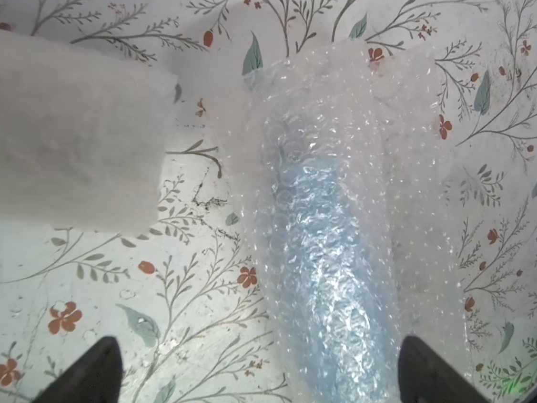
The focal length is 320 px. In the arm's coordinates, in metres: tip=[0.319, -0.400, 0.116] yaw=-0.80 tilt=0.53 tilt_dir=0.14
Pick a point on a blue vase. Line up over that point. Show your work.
Blue vase: at (328, 285)
Where the gripper would land: (207, 251)
Error right in the image: about 0.060 m
Error up in the image: about -0.013 m
Image right, in the arm's axes = (cos(yaw), sin(yaw)) = (cos(-0.80), sin(-0.80)) = (0.697, -0.717)
Image up, in the arm's axes = (-sin(yaw), cos(yaw)) = (0.717, 0.697)
Move = error right * image right + error up * image up = 0.060 * (0.697, -0.717) + (-0.013) * (0.717, 0.697) = (0.032, -0.052) m
New position = tip + move = (0.319, -0.400) + (0.032, -0.052) = (0.351, -0.452) m
Length of the move = sqrt(0.032^2 + (-0.052)^2) = 0.061 m
Lined up before moving (within 0.02 m)? 0.061 >= 0.02, so no
